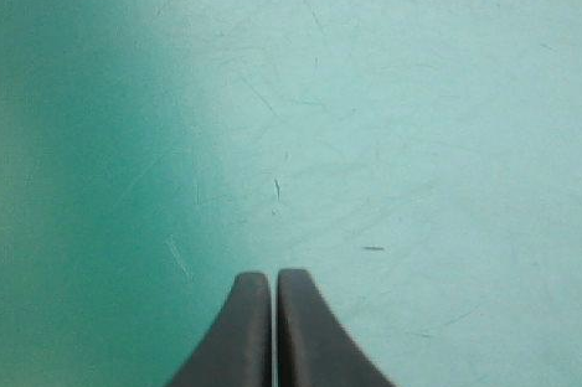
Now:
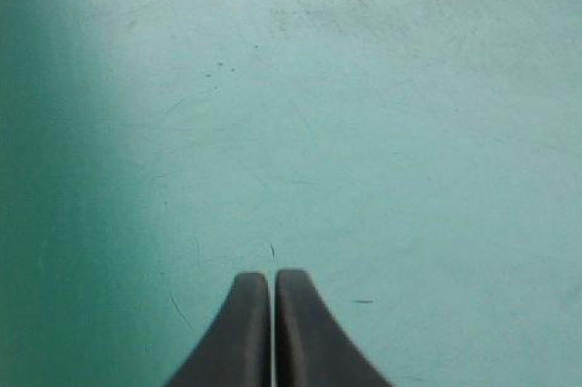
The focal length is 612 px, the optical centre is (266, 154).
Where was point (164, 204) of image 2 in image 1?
[158, 131]
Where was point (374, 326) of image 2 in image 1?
[383, 277]
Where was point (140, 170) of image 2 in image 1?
[130, 88]
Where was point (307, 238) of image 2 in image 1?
[315, 174]
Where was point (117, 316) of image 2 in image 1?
[112, 264]
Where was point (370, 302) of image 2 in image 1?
[381, 249]
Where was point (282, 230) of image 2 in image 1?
[288, 163]
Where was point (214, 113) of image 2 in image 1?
[212, 12]
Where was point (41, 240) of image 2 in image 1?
[26, 174]
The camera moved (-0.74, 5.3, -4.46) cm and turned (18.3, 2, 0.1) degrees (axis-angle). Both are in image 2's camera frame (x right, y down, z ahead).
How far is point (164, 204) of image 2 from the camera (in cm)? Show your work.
In image 1: (158, 131)
Lens distortion: small
Corrected for the turn = (158, 131) rotated by (-18.3, -2, -0.1) degrees = (131, 332)
Parallax in y = 332 − 204 = 128 px
Pixels from centre = 332 − 154 = 178 px
Depth = (focal length × move down − pixels from centre × move ahead) / parallax = (612 × 5.3 − 178 × (-4.46)) / 128 = (3243.6 − (-793.88)) / 128 = 4037.48 / 128 = 31.5 cm
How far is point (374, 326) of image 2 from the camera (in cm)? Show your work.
In image 1: (383, 277)
Lens distortion: small
Corrected for the turn = (383, 277) rotated by (-18.3, -2, -0.1) degrees = (375, 501)
Parallax in y = 501 − 326 = 175 px
Pixels from centre = 501 − 154 = 347 px
Depth = (focal length × move down − pixels from centre × move ahead) / parallax = (612 × 5.3 − 347 × (-4.46)) / 175 = (3243.6 − (-1547.62)) / 175 = 4791.22 / 175 = 27.4 cm
